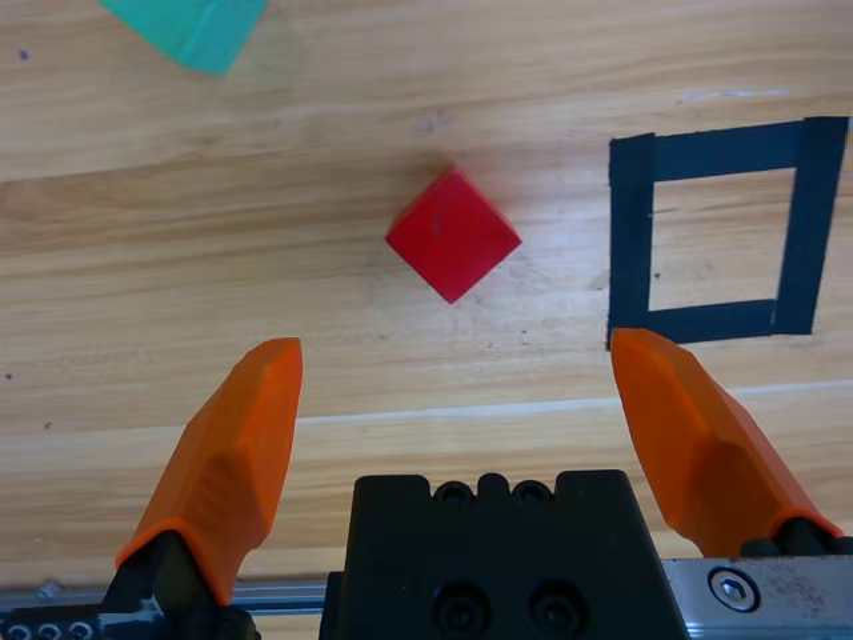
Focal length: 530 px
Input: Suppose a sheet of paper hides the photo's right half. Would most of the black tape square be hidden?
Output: yes
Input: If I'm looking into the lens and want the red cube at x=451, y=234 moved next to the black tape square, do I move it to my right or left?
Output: left
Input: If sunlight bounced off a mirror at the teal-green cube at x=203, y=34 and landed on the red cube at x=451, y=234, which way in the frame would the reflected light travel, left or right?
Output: right
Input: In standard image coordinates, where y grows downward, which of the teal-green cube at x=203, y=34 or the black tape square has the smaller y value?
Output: the teal-green cube
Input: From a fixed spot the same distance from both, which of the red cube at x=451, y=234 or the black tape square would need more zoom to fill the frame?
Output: the red cube
